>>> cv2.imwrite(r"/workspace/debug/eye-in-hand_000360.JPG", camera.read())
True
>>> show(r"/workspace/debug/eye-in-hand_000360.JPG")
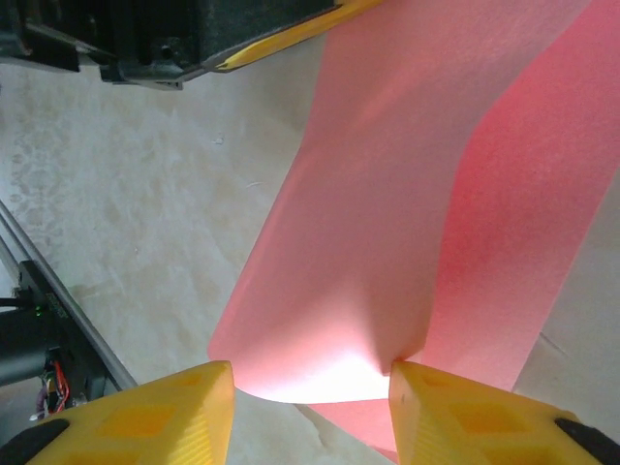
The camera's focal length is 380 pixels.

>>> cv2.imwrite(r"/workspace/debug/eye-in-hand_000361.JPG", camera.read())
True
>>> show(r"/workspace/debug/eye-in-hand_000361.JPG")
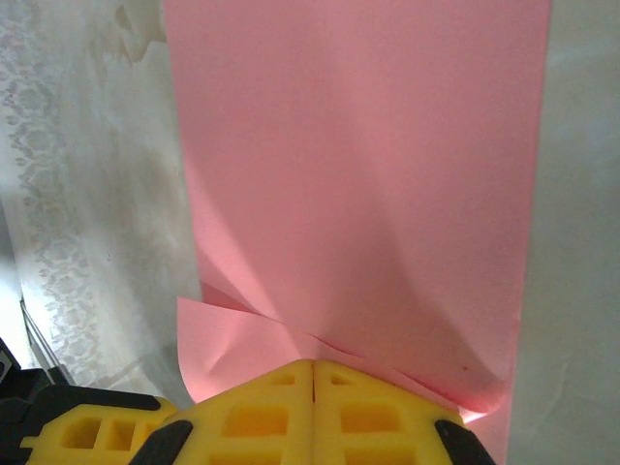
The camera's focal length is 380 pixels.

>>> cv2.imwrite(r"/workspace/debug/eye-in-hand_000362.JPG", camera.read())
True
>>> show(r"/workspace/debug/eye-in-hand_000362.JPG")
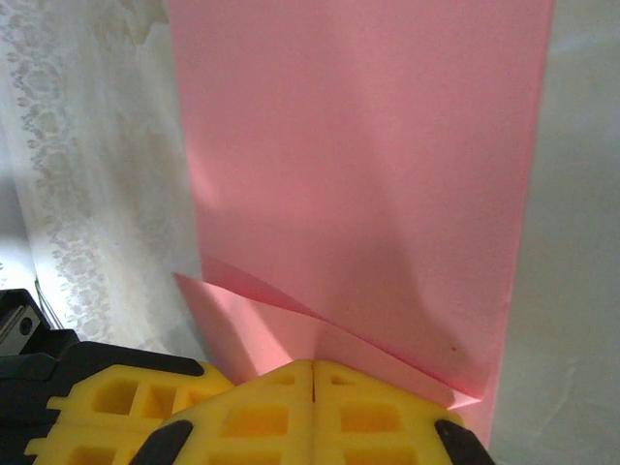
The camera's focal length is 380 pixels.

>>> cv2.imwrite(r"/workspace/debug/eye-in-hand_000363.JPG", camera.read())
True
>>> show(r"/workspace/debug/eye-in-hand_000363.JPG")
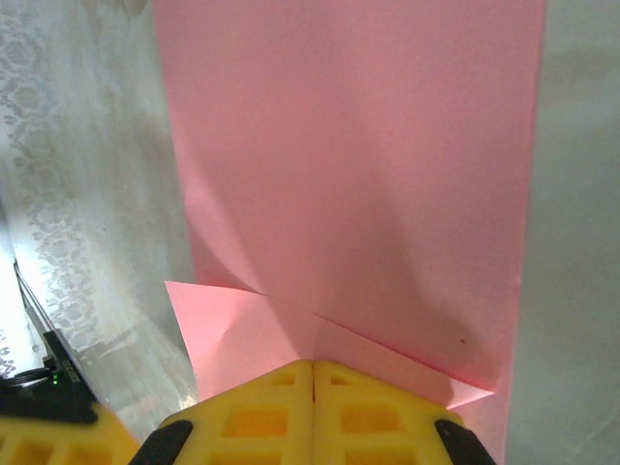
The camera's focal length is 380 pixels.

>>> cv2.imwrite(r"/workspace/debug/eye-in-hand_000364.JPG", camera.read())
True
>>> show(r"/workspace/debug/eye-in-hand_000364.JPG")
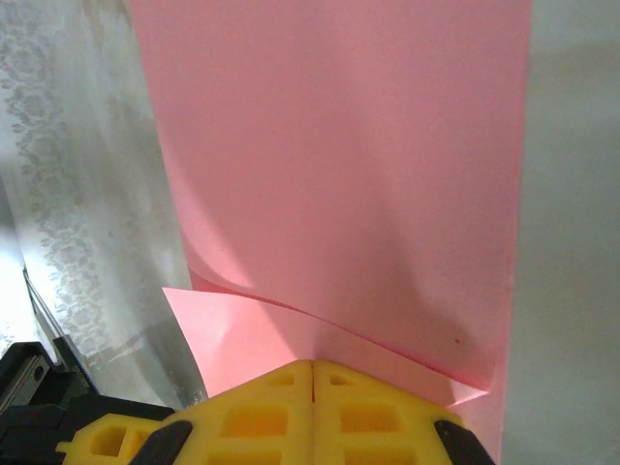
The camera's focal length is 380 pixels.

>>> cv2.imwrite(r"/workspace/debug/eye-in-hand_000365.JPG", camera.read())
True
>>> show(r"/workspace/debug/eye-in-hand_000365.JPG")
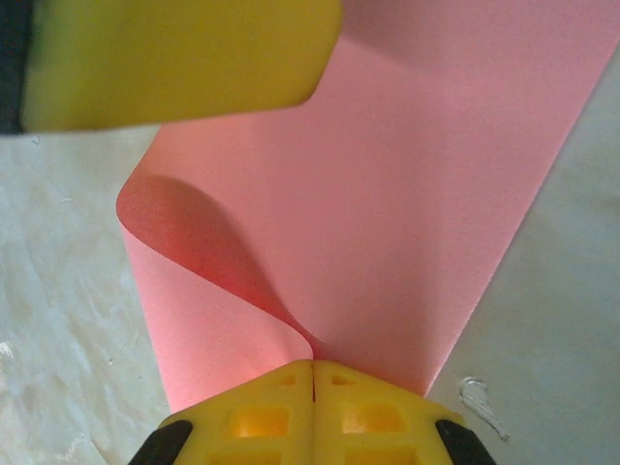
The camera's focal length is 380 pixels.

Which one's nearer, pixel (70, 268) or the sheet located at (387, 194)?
The sheet located at (387, 194)
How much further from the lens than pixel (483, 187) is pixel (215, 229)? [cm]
3.4 cm
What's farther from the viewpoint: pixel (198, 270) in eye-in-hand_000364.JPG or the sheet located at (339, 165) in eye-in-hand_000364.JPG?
Pixel (198, 270) in eye-in-hand_000364.JPG
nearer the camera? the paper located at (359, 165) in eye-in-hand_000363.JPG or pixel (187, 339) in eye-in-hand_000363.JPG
The paper located at (359, 165) in eye-in-hand_000363.JPG
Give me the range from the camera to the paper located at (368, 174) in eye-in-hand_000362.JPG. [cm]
6.9 cm
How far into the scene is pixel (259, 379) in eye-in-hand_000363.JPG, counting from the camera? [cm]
8.0 cm
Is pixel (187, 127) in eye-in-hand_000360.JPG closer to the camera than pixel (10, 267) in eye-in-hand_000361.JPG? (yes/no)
Yes
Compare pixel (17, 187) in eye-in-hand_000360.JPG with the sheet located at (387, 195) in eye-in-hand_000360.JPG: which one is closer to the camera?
The sheet located at (387, 195) in eye-in-hand_000360.JPG
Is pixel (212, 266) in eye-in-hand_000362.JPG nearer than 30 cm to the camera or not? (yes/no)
Yes
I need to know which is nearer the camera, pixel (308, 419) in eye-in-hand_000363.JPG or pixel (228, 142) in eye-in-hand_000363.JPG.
Pixel (308, 419) in eye-in-hand_000363.JPG
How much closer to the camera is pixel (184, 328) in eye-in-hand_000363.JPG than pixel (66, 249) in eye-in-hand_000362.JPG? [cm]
46.3 cm
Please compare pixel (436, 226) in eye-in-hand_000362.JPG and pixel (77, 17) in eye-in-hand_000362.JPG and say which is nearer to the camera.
Pixel (436, 226) in eye-in-hand_000362.JPG
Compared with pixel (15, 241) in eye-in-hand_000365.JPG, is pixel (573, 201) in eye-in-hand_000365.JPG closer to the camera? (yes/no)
Yes
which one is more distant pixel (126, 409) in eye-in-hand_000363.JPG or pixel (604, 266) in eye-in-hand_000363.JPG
Pixel (126, 409) in eye-in-hand_000363.JPG
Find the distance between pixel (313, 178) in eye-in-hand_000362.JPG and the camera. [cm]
7.9 cm
